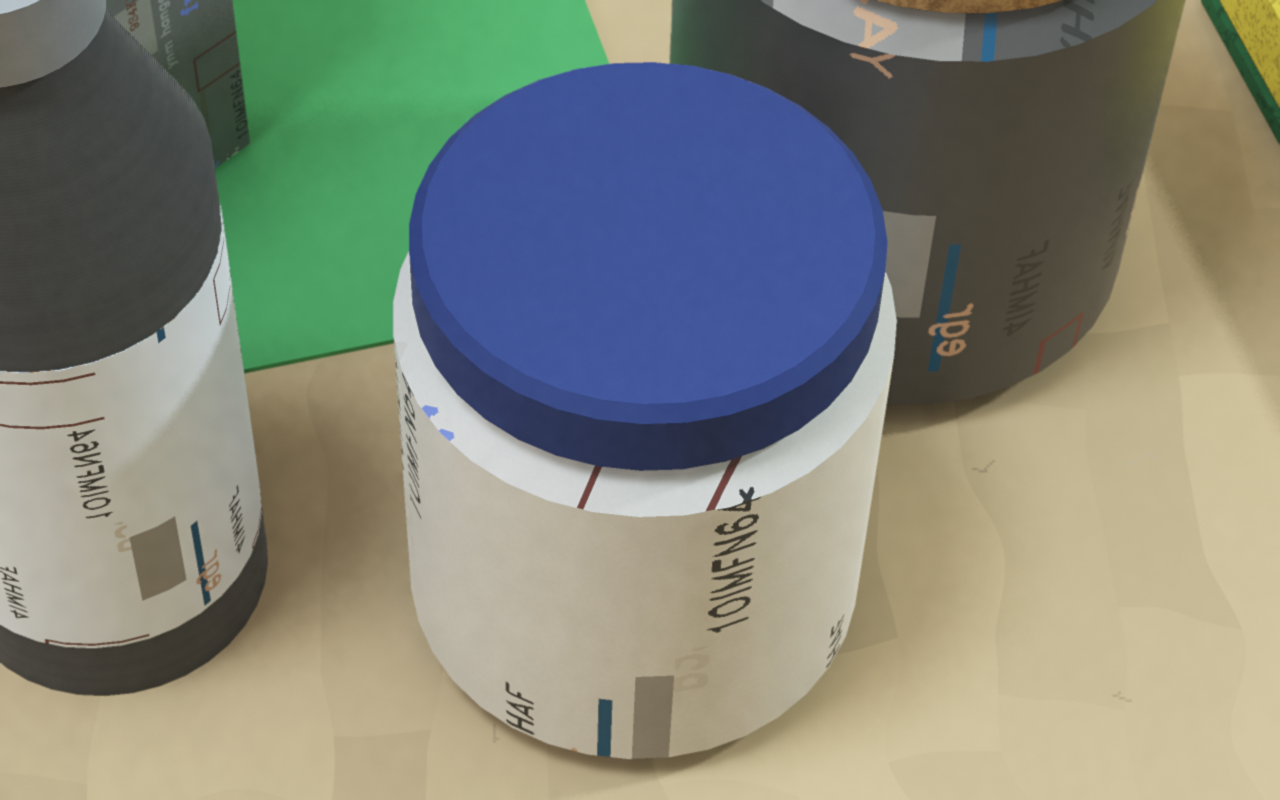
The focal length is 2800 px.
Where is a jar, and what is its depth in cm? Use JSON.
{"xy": [641, 404], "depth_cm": 39.0}
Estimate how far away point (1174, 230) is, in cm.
53.8
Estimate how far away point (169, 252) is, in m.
0.396
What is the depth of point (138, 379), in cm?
40.8
